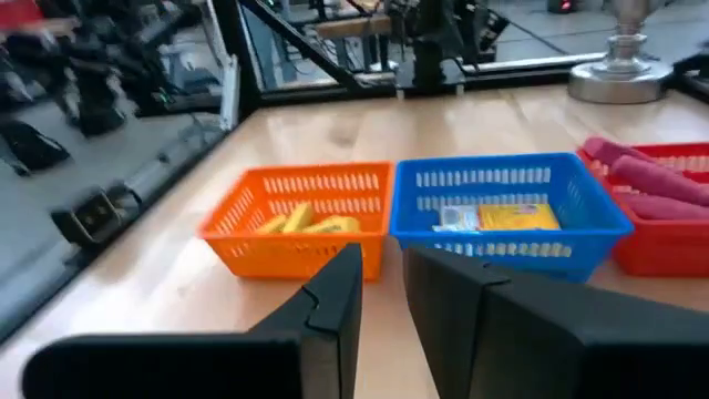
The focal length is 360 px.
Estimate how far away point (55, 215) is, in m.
0.36
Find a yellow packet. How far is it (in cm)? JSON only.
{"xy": [521, 216], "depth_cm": 31.7}
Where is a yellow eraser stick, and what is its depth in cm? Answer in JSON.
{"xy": [301, 215], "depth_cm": 34.7}
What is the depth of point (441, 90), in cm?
66.5
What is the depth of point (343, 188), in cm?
35.9
